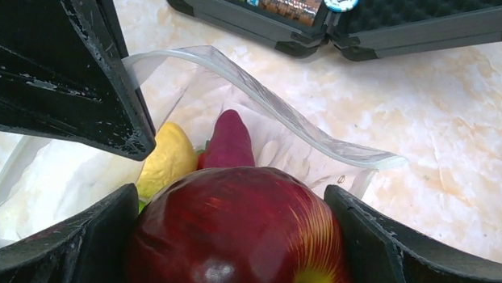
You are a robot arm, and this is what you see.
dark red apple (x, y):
(x=240, y=255)
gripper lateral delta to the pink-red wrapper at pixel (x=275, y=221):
no pink-red wrapper in this image
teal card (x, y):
no teal card in this image
